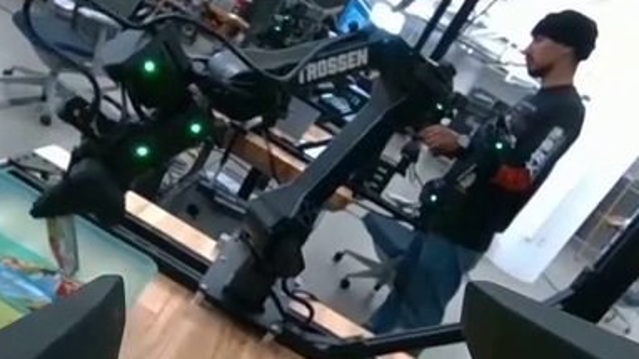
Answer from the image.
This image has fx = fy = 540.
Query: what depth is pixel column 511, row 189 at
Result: Pixel column 511, row 189 sits about 2.010 meters away.
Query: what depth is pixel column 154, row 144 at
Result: Pixel column 154, row 144 sits about 0.535 meters away.
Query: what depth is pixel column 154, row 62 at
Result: Pixel column 154, row 62 sits about 0.499 meters away.
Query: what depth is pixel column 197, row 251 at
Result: Pixel column 197, row 251 sits about 0.822 meters away.
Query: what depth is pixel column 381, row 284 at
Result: Pixel column 381, row 284 sits about 3.552 meters away.
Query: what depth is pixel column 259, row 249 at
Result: Pixel column 259, row 249 sits about 0.713 meters away.
